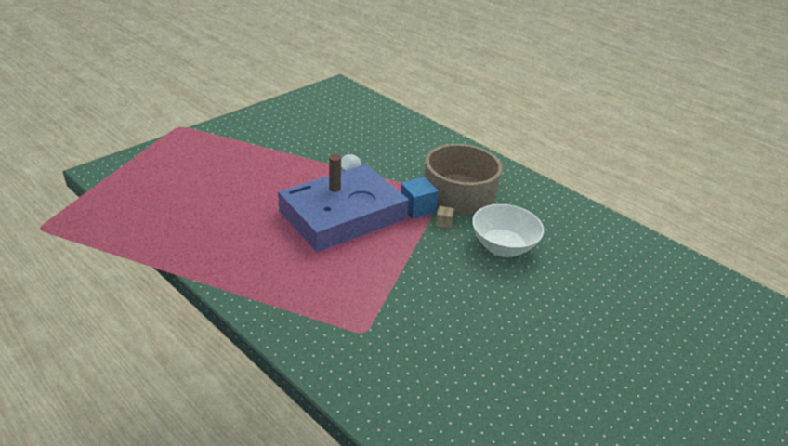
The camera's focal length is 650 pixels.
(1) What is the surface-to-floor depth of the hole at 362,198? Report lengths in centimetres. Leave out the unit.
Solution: 0.4
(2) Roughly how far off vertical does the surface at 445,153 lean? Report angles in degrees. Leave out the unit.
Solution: 1
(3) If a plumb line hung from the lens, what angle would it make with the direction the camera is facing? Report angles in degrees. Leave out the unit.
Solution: 53
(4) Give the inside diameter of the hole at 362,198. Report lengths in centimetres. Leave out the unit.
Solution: 3.8
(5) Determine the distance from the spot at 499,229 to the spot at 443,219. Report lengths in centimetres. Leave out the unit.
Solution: 7.8
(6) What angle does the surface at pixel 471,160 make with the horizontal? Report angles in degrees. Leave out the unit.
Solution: 88
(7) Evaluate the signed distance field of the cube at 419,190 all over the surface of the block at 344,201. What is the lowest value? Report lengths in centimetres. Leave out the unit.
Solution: 0.6
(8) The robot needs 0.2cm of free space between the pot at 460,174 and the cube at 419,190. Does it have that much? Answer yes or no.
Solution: Yes
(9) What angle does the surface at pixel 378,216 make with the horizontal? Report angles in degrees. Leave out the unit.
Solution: 89
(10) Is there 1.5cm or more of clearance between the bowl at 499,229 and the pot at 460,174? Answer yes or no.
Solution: Yes
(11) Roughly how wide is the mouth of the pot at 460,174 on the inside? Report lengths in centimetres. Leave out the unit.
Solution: 10.1
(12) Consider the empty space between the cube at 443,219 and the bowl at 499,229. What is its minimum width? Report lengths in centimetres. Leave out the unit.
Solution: 3.3
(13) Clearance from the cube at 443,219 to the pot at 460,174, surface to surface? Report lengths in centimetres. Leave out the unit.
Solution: 1.6
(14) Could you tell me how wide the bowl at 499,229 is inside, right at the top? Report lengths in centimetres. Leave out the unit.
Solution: 9.0
